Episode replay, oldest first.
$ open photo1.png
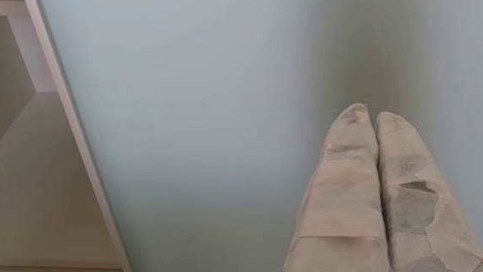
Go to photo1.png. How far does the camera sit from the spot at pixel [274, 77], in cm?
Depth: 56.3 cm.
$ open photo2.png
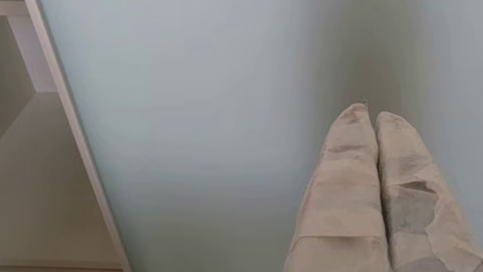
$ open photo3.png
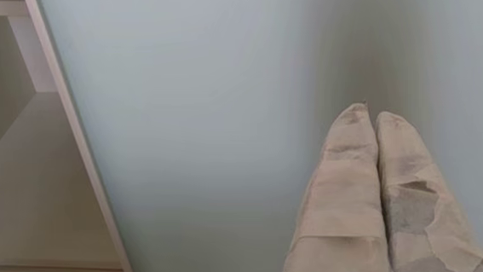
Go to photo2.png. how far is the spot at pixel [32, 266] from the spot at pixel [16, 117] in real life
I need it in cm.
They're about 39.6 cm apart.
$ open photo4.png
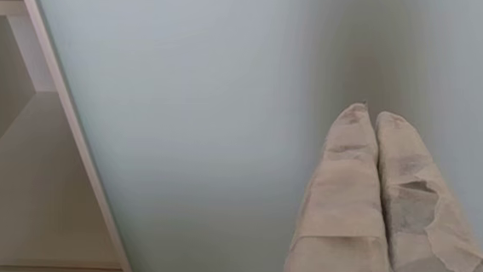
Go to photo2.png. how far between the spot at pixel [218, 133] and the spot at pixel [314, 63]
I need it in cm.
Approximately 14.0 cm.
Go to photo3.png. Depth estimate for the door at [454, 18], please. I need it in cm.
49.5 cm from the camera.
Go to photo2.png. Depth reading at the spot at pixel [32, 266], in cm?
The camera is 92.0 cm from the spot at pixel [32, 266].
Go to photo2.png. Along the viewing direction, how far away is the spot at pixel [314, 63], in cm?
About 54.6 cm.
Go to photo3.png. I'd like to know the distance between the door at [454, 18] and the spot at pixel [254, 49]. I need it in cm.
approx 19.4 cm
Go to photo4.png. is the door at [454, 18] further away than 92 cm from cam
Nope.
